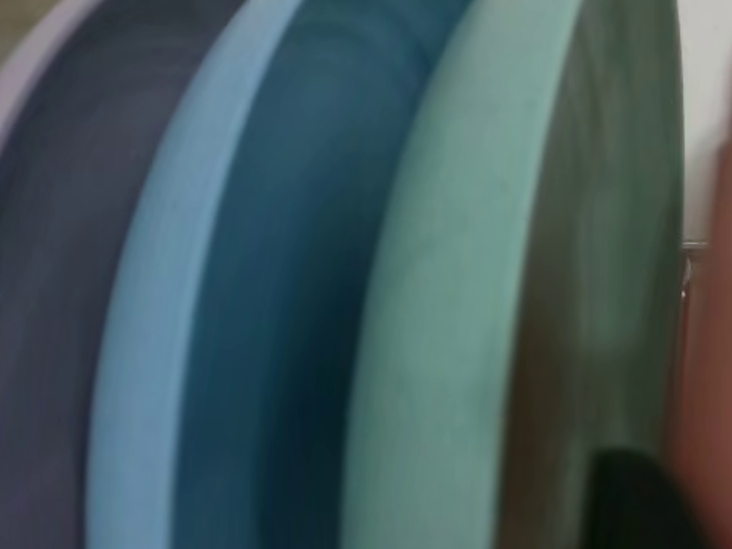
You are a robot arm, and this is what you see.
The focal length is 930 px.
Q1. Looking at this photo, is the spot at (49, 16) or the spot at (604, 514) farther from where the picture was taken?
A1. spot at (49, 16)

Q2. What's the depth to the spot at (601, 475) (metres)?
A2. 0.12

Q3. Give me the depth of the spot at (709, 160). Answer in metres.
A3. 0.28

Q4. Is the spot at (691, 89) more remote from the camera than the spot at (615, 473)? Return a boolean.
A4. true

Q5. From the camera's point of view, is the spot at (615, 479) more than 0.09 m away? Return a boolean.
A5. true

Q6. Estimate the distance that separates the spot at (615, 479) and the spot at (691, 89). Answer in metres.
A6. 0.20

